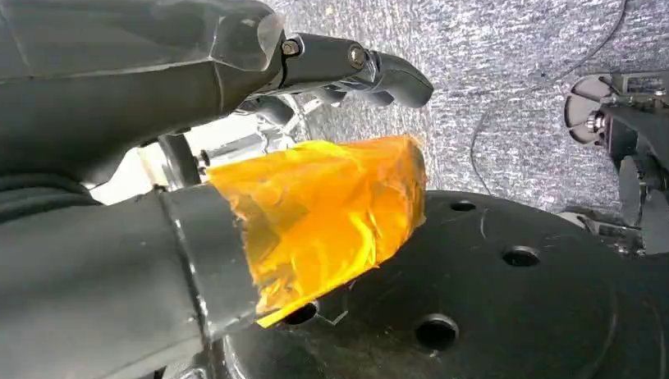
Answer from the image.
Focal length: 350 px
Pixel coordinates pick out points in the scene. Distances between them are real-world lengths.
**Question:** How far is point (x=473, y=168) to point (x=599, y=250)?
**Answer:** 587 millimetres.

**Question:** Tell me the distance from the camera to point (x=507, y=186).
**Answer:** 610 millimetres.

**Question:** Depth estimate for point (x=401, y=257), please.
**Answer:** 100 millimetres.

**Question:** i need the depth for point (x=599, y=250)
**Answer:** 94 millimetres.

**Question:** Check whether point (x=450, y=254) lies at a greater depth than point (x=405, y=20).
**Answer:** Nope.

**Question:** Out of point (x=409, y=305) and point (x=473, y=168), which is closer in?
**Answer:** Point (x=409, y=305).

